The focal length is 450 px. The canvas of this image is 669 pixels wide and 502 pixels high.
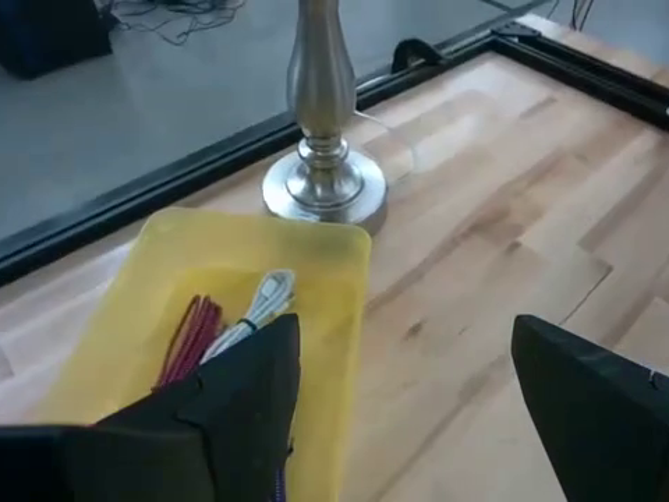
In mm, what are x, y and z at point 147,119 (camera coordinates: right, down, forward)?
(-872, -616, 2176)

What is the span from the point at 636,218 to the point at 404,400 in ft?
1.101

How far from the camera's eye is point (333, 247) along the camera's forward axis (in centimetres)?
39.1

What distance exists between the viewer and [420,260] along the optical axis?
1.415ft

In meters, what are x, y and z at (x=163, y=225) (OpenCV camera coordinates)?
(-0.139, -0.021, 0.380)

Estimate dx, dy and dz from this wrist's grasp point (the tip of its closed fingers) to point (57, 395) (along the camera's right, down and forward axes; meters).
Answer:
(-0.192, 0.071, 0.186)

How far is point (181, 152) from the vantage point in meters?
2.005

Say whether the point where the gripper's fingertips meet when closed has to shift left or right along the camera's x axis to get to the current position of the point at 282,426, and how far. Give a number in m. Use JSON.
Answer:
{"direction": "left", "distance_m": 0.029}

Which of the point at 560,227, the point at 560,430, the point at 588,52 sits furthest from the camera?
the point at 588,52

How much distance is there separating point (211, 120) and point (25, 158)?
30.58 inches

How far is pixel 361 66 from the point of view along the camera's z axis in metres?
2.485

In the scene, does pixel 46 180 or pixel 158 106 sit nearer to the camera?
pixel 46 180

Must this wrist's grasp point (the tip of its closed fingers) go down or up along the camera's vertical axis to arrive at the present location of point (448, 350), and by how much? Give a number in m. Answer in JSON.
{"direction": "down", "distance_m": 0.063}

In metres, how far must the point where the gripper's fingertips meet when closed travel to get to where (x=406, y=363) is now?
0.266

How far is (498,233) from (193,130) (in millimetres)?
1927

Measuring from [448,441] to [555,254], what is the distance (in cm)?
22.4

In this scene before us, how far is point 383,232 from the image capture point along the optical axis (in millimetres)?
457

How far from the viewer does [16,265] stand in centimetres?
42.4

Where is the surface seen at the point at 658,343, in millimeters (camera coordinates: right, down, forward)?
(280, 80, 366)

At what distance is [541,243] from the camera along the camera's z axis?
44.4 centimetres

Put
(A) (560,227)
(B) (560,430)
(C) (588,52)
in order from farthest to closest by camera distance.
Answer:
(C) (588,52)
(A) (560,227)
(B) (560,430)

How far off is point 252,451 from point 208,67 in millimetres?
2702

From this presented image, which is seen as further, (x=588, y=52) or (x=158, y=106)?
(x=158, y=106)

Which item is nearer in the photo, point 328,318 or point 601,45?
point 328,318

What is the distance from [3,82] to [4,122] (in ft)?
1.162

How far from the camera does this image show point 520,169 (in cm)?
52.0

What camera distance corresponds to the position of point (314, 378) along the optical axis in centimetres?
35.4
